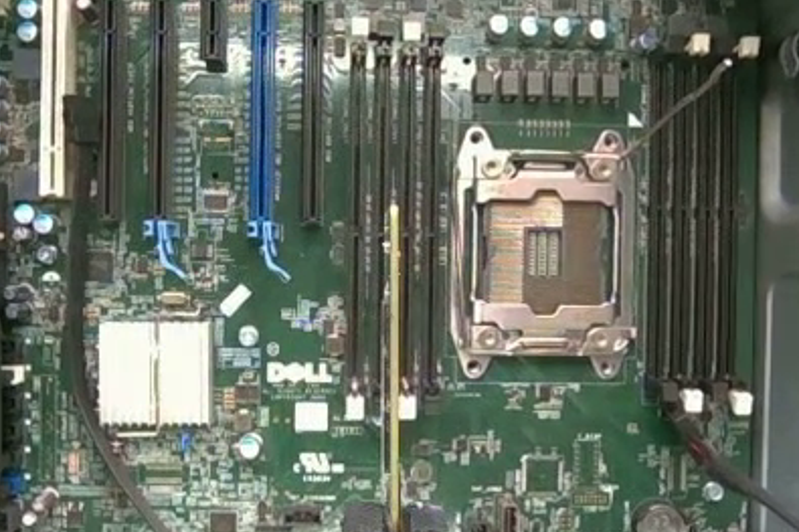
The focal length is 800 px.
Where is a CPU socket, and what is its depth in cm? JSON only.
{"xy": [543, 245], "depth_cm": 32.9}
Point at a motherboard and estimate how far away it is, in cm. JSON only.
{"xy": [357, 183], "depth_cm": 32.6}
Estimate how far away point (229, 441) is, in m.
0.328
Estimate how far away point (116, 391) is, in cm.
31.9
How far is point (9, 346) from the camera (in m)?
0.323
